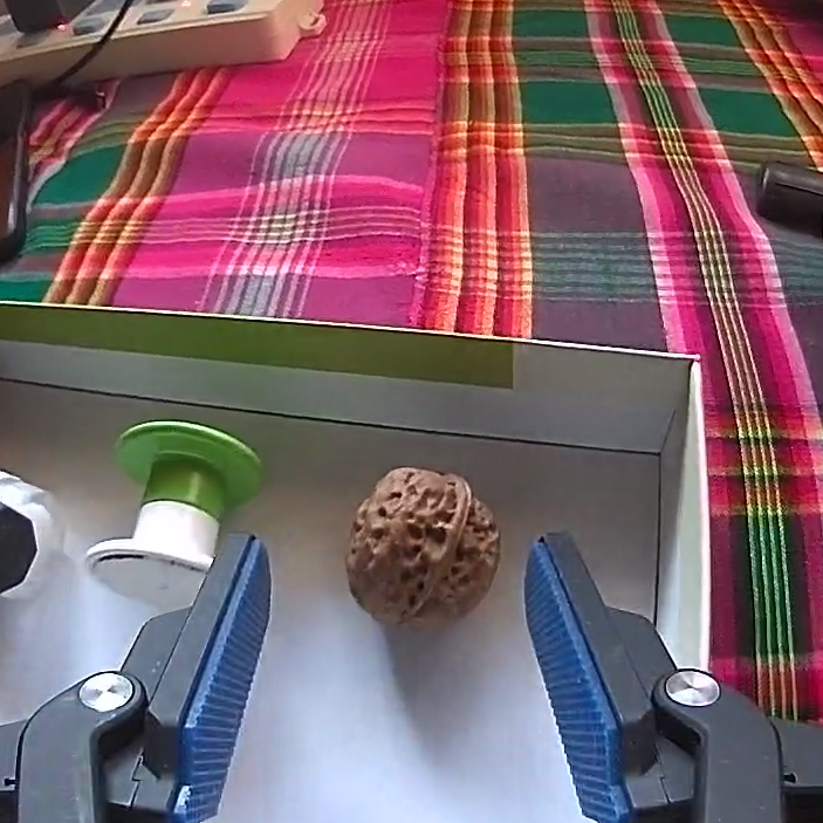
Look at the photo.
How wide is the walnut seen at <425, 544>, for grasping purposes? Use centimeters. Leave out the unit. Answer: 2.8
